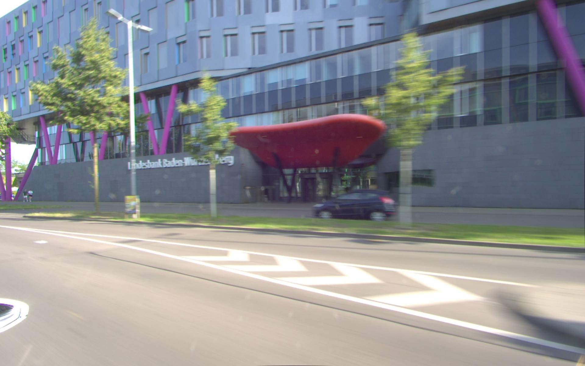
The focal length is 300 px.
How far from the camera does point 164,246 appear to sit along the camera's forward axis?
790 cm

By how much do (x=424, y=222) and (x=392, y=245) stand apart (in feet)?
15.6

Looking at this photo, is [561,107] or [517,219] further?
[561,107]

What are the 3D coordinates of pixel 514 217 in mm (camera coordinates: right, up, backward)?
(10494, -1288, -14137)

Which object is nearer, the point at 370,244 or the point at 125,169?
the point at 370,244

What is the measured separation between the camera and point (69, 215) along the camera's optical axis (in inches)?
688

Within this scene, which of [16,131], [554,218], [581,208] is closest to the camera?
[554,218]

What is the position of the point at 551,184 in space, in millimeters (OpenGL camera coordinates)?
(14724, 233, -17046)

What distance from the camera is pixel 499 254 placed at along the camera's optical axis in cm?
704

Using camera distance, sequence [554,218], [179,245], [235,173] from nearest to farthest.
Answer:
[179,245]
[554,218]
[235,173]

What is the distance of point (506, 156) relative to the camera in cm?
1795

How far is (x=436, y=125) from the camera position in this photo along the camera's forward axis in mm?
20589

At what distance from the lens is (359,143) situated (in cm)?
2056

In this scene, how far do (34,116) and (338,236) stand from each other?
175 ft

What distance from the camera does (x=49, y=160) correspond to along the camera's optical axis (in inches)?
1827

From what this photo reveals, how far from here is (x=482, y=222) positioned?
1277cm

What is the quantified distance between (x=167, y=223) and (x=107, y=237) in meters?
4.03

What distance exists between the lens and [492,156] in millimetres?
18274

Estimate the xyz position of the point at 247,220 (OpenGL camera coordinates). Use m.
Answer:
(-2.09, -1.42, -13.78)

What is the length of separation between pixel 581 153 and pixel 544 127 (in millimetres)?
2199

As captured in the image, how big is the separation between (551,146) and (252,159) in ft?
72.0

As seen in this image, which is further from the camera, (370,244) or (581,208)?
(581,208)

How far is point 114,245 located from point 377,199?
10.2 metres
